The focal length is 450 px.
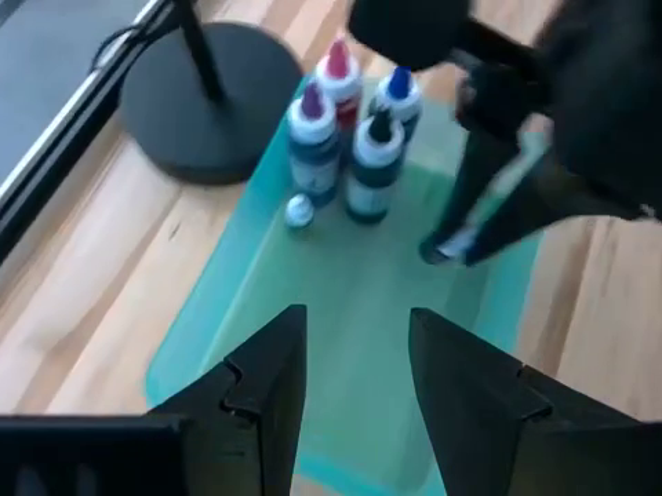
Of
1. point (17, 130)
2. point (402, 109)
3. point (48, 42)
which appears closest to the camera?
point (402, 109)

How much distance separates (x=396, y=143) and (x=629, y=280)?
8.46 inches

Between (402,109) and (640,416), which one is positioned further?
(640,416)

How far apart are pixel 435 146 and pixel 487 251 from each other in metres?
0.181

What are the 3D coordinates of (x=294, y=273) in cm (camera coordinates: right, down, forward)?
(-2.8, 1.9, 33.6)

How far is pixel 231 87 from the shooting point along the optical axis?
14.51 inches

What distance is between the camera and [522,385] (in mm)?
68

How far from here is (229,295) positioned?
13.00 inches

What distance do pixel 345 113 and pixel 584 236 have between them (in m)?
0.211

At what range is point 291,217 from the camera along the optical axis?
33.5 cm

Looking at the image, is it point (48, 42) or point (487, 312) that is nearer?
point (487, 312)

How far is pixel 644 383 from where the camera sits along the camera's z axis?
307 mm

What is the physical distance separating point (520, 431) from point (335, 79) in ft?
0.842

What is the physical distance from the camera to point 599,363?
312mm

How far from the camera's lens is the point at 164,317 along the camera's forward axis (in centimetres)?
32.4

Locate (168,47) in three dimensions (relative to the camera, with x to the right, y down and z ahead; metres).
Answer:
(-0.140, -0.173, 0.383)

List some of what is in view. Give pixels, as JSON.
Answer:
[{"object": "bottles", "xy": [350, 126]}]

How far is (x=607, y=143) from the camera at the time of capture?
0.384 feet
